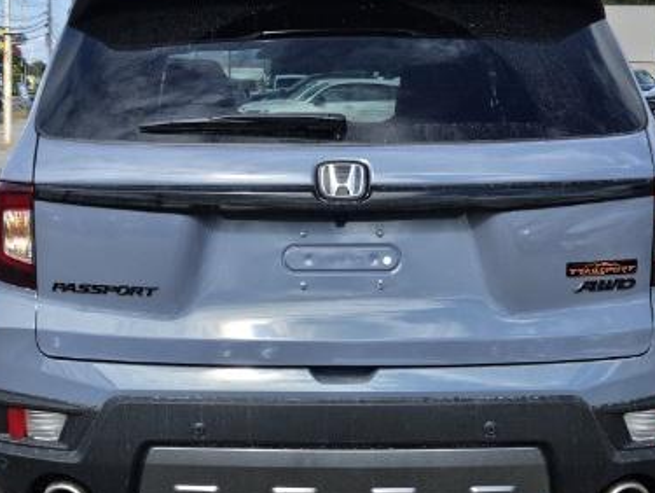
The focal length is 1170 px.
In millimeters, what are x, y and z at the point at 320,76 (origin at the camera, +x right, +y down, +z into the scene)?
(-19, -460, 3171)

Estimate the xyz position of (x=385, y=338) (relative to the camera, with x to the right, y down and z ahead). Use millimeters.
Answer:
(141, 226, 2901)

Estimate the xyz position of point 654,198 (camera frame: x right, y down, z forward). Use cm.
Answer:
(83, -12, 303)

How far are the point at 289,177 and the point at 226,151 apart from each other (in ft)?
0.59

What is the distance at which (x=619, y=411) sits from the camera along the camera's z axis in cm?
299

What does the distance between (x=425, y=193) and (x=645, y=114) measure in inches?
28.3

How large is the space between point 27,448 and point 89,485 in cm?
19

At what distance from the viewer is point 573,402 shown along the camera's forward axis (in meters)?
2.94

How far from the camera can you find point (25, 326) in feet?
9.71

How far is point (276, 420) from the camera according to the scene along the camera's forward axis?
287 centimetres

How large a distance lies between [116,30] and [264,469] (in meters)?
1.25

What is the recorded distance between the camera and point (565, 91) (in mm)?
3126

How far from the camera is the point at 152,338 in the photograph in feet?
9.50

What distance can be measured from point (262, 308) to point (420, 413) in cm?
46

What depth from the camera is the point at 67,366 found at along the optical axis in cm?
293

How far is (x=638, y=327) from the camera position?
9.88ft

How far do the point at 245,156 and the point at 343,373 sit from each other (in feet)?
1.93

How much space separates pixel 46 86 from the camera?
124 inches
